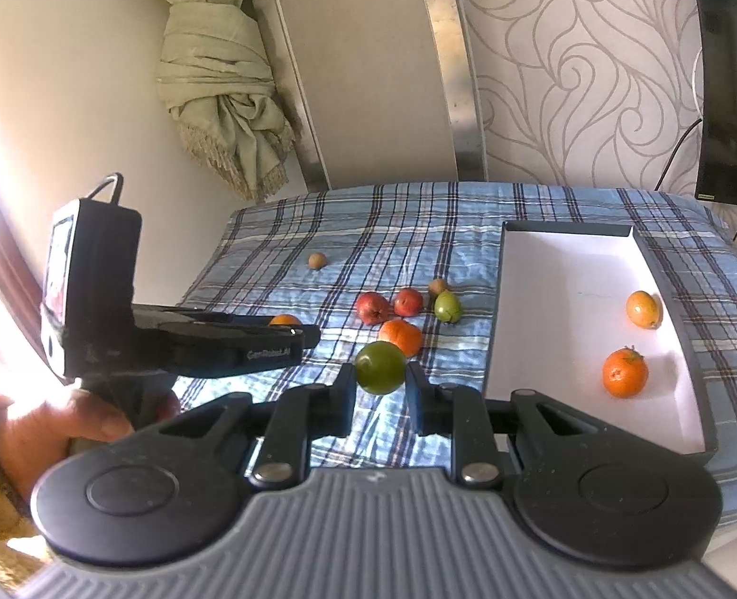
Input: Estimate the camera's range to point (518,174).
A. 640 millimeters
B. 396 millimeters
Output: A. 640 millimeters
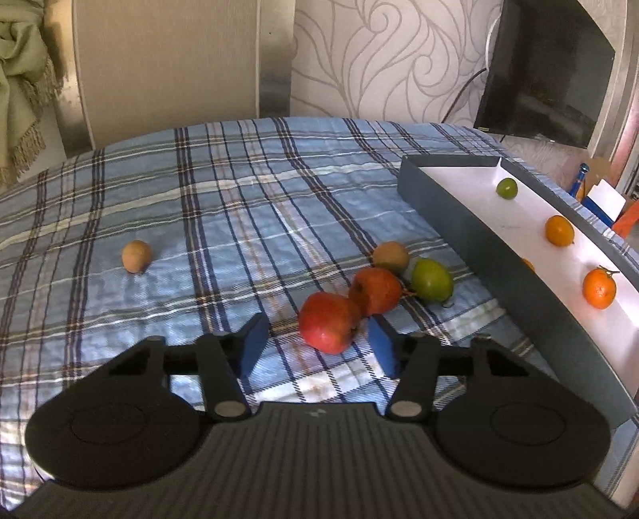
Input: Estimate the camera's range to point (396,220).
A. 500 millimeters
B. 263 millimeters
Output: B. 263 millimeters
